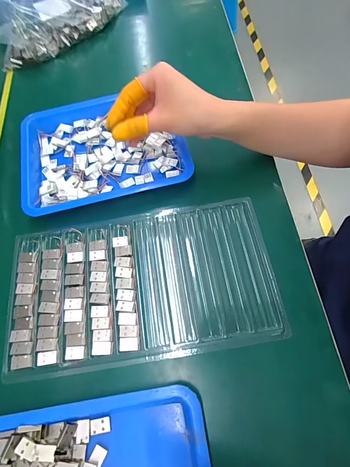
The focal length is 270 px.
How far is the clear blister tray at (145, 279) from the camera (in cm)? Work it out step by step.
Edges: (7, 313), (273, 270)
True size ≈ 30.1 cm
Size in the image = √((273 - 7)² + (313 - 270)²) = 269 px
Depth = focal length × true size / size in the image = 270 × 30.1 / 269 = 30.2 cm
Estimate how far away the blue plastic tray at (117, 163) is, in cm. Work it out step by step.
Edges: (20, 179), (185, 140)
True size ≈ 23.1 cm
Size in the image = √((185 - 20)² + (179 - 140)²) = 170 px
Depth = focal length × true size / size in the image = 270 × 23.1 / 170 = 36.7 cm
